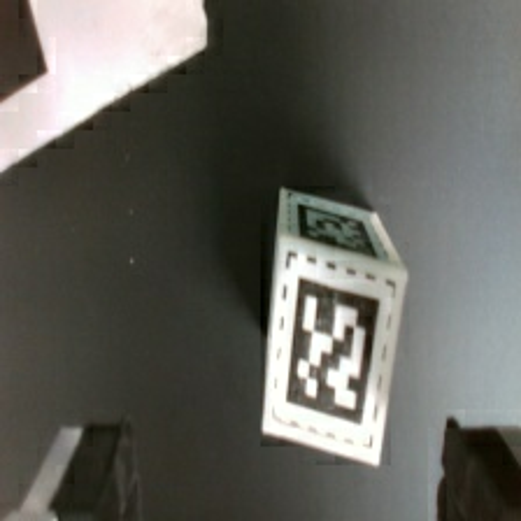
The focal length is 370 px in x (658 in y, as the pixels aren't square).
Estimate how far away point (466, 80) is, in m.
0.108
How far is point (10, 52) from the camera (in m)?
0.114
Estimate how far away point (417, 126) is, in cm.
11.1
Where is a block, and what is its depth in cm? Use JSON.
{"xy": [340, 280], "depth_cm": 8.9}
